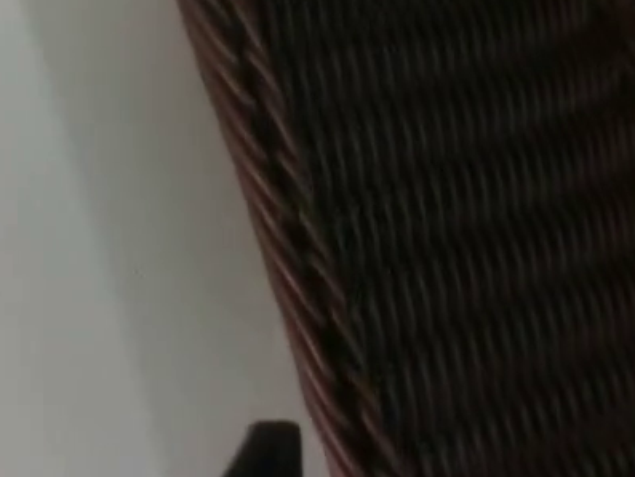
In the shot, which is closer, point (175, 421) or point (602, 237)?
point (175, 421)

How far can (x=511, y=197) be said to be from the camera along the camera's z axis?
310 millimetres

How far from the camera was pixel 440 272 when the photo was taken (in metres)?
0.29

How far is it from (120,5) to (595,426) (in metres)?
0.19

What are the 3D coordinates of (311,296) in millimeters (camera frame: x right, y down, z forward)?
(-1, 13, 216)

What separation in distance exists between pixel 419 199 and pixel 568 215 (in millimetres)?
53

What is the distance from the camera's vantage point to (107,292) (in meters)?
0.27

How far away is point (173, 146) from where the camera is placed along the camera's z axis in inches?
11.41

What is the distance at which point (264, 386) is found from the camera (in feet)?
0.92

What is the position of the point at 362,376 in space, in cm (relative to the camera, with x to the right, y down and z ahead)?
(1.0, 3.1, 21.7)

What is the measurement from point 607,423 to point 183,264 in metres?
0.14

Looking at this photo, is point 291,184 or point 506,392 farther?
point 506,392

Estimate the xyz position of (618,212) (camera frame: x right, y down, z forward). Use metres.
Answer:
(0.099, -0.009, 0.322)

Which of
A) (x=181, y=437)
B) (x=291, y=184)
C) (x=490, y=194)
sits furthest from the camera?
(x=490, y=194)

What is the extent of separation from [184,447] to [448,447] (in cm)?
7.5

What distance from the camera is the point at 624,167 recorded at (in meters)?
0.33

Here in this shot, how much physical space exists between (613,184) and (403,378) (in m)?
0.10

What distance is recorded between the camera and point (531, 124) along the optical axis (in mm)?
319

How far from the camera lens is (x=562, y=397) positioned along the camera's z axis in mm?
300

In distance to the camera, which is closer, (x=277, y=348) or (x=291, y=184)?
(x=291, y=184)

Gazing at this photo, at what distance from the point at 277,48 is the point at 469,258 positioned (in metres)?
0.09

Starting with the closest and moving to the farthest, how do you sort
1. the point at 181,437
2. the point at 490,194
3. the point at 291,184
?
the point at 291,184
the point at 181,437
the point at 490,194

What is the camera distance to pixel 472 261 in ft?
0.98
